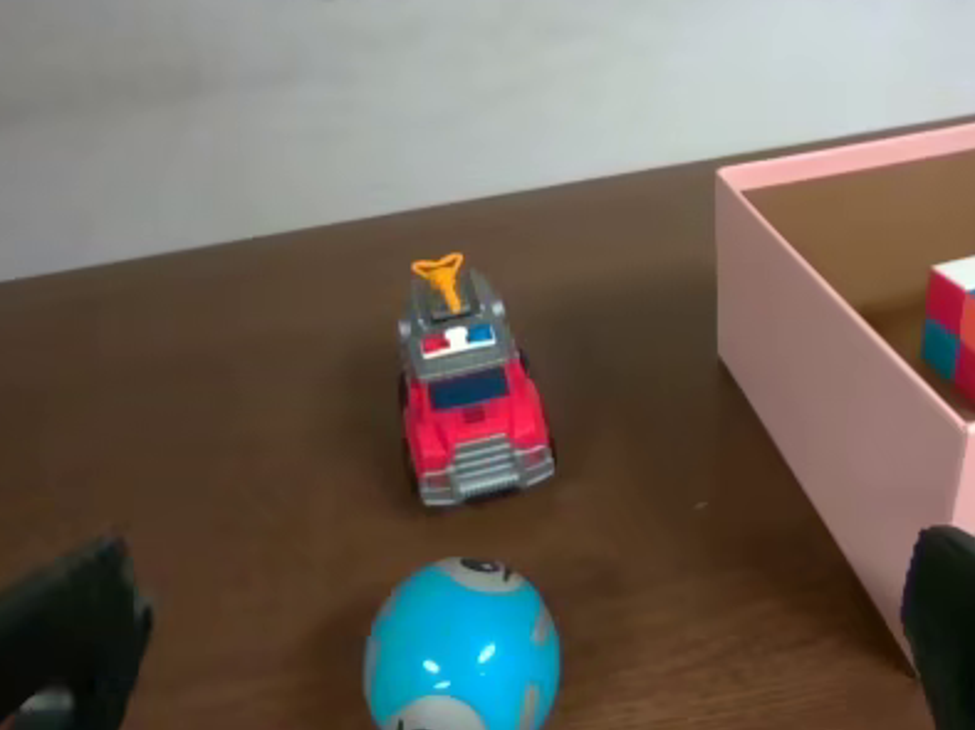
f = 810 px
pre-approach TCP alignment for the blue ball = left: 0.019 m; down: 0.118 m
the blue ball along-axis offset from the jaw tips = 0.089 m
